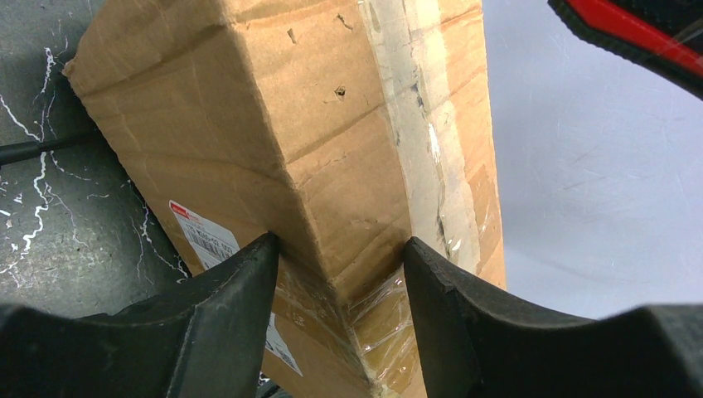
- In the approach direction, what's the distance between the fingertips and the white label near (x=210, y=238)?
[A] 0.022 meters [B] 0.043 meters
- [A]
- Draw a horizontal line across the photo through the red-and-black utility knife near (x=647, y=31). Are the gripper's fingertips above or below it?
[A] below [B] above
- [A]
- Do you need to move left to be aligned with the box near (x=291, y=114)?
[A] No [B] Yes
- [B]
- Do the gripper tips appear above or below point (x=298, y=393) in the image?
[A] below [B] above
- [B]
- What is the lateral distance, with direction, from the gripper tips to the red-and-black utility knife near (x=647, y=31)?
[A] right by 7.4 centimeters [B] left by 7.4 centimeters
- [A]
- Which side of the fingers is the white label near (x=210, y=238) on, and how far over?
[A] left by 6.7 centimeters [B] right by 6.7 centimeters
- [A]
